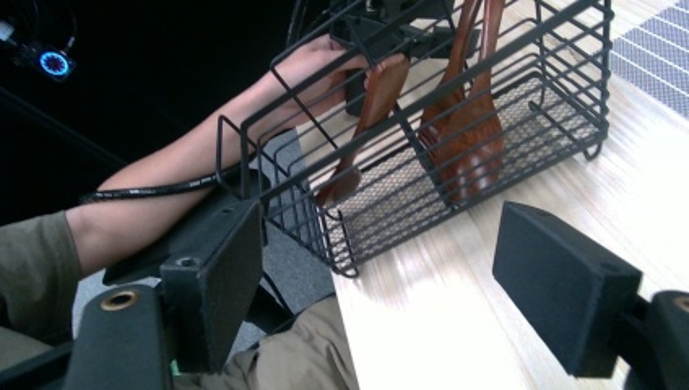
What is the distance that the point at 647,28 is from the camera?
270 mm

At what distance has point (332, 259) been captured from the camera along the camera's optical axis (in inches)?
10.64

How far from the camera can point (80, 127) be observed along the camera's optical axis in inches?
39.60

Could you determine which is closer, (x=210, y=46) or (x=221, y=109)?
(x=221, y=109)

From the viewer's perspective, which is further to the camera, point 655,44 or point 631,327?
point 655,44

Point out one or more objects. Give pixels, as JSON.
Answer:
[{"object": "cable", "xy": [147, 192]}]

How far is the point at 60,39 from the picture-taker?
92.9 centimetres

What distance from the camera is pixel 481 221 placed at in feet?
0.848

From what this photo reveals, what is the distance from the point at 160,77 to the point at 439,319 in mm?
1135

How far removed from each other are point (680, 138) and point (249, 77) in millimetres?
1096

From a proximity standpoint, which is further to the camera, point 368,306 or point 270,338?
point 270,338

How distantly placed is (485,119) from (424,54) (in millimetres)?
100

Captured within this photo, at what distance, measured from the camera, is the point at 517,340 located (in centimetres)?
20.9

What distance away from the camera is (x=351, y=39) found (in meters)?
0.308

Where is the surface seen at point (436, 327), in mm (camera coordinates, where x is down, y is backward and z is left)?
(89, -237, -62)

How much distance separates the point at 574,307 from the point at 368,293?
214 millimetres

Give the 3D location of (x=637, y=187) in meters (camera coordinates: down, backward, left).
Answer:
(-0.004, -0.217, -0.182)

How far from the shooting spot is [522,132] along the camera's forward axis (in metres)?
0.279
